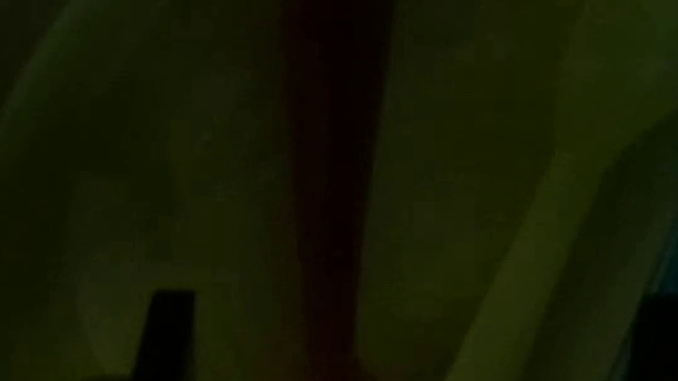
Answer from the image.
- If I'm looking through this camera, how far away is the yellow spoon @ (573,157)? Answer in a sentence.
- Along the camera's viewing axis, the yellow spoon @ (573,157) is 176 mm out.
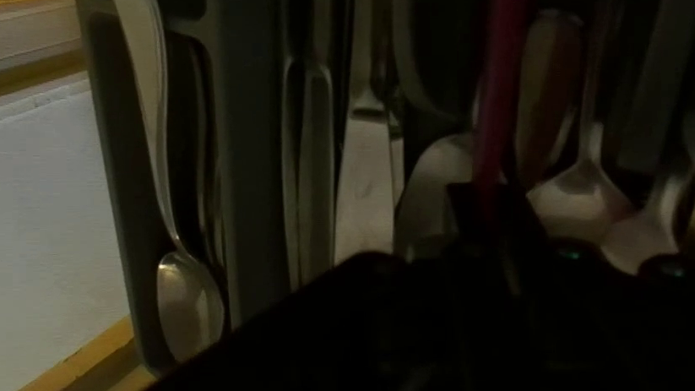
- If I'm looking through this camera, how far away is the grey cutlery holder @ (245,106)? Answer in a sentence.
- Along the camera's viewing axis, the grey cutlery holder @ (245,106) is 211 mm out.
